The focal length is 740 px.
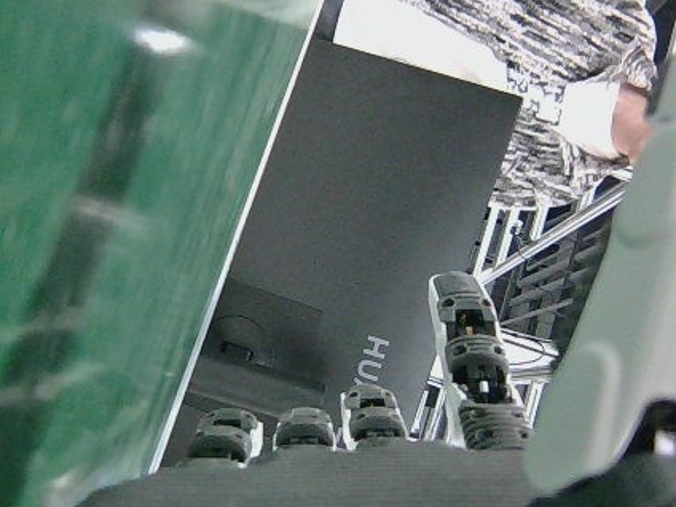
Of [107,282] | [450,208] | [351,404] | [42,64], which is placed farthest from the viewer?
[450,208]

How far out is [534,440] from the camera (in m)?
0.073

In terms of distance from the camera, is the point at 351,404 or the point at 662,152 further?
the point at 351,404

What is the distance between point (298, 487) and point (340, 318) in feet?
1.676

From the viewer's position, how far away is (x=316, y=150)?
59.0 cm

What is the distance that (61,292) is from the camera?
0.085m

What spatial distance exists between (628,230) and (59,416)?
0.077 metres

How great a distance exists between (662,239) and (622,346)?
0.010 metres

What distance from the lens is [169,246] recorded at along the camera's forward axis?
0.145 m

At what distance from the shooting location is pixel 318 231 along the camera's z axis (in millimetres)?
596

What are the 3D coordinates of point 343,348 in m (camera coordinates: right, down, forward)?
(0.004, 0.077, 0.600)

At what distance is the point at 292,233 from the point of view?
599 mm

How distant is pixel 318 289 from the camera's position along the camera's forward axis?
0.600m

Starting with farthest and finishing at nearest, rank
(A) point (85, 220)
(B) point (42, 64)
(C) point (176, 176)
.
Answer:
(C) point (176, 176) → (A) point (85, 220) → (B) point (42, 64)

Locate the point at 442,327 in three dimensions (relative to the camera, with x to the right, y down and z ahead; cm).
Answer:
(2.8, 2.0, 20.0)

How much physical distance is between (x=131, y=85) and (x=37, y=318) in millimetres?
28

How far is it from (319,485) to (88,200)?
0.141ft

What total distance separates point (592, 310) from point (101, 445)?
99 millimetres

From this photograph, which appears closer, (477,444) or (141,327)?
(141,327)

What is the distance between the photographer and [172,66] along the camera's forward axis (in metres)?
0.100

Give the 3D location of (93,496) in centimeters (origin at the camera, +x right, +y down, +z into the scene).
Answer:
(-3.2, 3.2, 9.5)

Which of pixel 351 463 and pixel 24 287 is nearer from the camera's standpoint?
pixel 24 287

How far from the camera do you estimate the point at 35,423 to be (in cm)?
9.1
